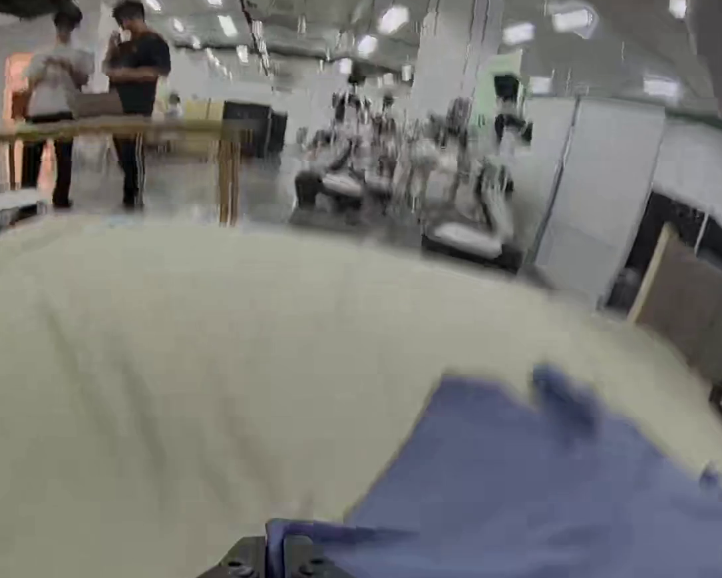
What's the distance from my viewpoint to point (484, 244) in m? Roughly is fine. The camera's distance to point (484, 244) comes out to 2.5 m.
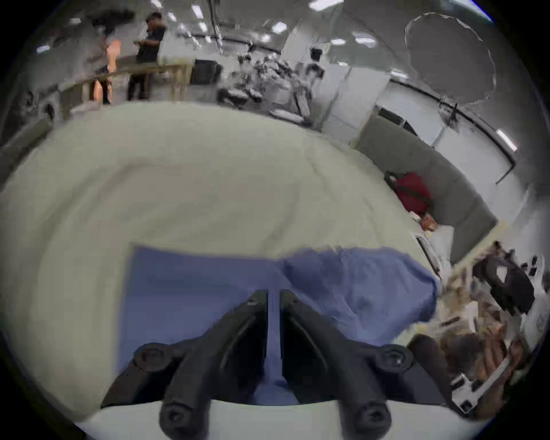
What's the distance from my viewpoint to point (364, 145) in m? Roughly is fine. The camera's distance to point (364, 145) comes out to 1.0 m.
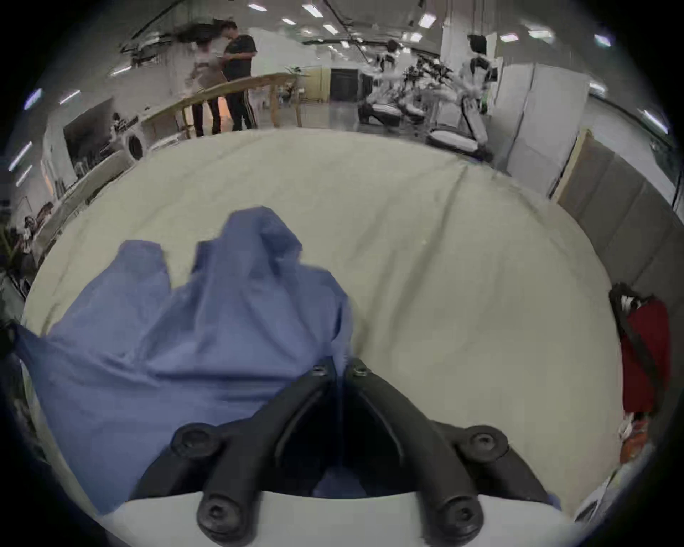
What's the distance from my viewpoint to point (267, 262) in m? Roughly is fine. The camera's distance to point (267, 262) comes out to 0.2 m.
